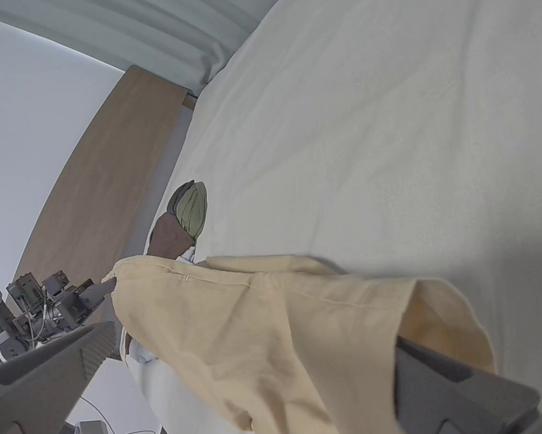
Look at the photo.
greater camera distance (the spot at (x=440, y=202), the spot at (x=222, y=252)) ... The spot at (x=222, y=252).
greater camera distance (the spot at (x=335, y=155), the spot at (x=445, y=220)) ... The spot at (x=335, y=155).
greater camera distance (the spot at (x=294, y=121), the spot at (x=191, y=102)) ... The spot at (x=191, y=102).
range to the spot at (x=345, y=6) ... 391 mm.
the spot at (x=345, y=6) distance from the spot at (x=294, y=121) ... 279 mm.
